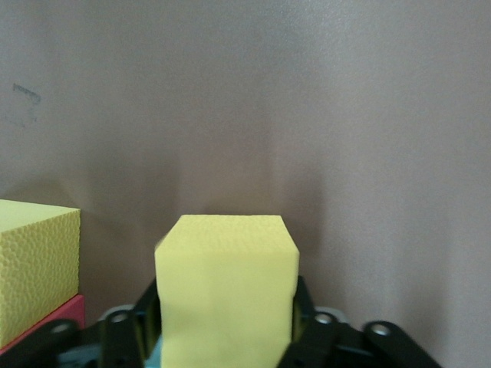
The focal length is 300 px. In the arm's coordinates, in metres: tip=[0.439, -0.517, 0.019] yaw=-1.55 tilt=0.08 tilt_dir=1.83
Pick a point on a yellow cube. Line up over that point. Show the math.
Yellow cube: at (227, 295)
Going straight down, the gripper lands at: (229, 299)
Offset right in the picture ≈ 0.004 m
Offset up in the picture ≈ 0.020 m
Picture right, in the arm's axes = (cos(yaw), sin(yaw)) = (cos(-1.55), sin(-1.55)) = (0.021, -1.000)
Picture up, in the arm's axes = (-sin(yaw), cos(yaw)) = (1.000, 0.021)
Move = offset right · picture right + offset up · picture up = 0.004 · (0.021, -1.000) + 0.020 · (1.000, 0.021) = (0.020, -0.004) m
Goal = tip + move = (0.439, -0.517) + (0.020, -0.004) = (0.459, -0.521) m
Length of the move = √(0.020² + (-0.004)²) = 0.02040 m
Lined up before moving (within 0.02 m)? 0.02040 ≥ 0.02, so no
